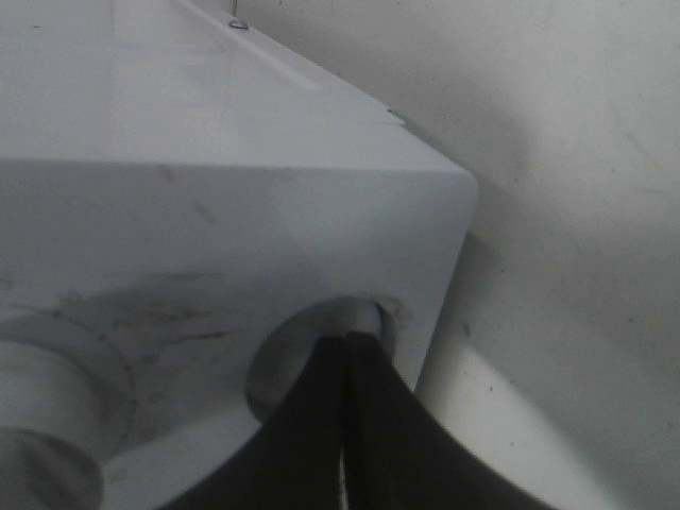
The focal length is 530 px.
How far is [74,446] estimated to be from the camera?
0.252ft

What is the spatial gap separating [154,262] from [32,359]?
2.2 centimetres

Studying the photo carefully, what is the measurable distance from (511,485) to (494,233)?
0.080 m

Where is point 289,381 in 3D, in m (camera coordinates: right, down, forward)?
(-0.011, 0.031, 0.114)

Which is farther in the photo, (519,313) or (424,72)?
(424,72)

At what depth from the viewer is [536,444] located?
12.6cm

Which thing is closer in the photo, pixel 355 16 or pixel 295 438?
pixel 295 438

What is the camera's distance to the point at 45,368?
82mm

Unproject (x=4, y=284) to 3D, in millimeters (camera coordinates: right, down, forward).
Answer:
(-49, 7, 79)

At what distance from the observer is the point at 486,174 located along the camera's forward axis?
13.8cm

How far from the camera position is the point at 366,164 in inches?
4.01

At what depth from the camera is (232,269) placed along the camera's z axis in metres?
0.095

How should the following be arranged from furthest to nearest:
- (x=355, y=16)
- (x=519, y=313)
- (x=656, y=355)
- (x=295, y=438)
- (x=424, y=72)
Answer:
(x=355, y=16), (x=424, y=72), (x=519, y=313), (x=656, y=355), (x=295, y=438)

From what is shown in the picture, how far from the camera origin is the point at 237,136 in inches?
3.93

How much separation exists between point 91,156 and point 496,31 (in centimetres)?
10.3

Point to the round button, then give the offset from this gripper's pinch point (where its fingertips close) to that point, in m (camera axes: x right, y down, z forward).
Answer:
(282, 367), offset (-0.012, -0.004, -0.009)

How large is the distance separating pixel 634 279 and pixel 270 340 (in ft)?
0.236

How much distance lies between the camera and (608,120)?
4.25 inches
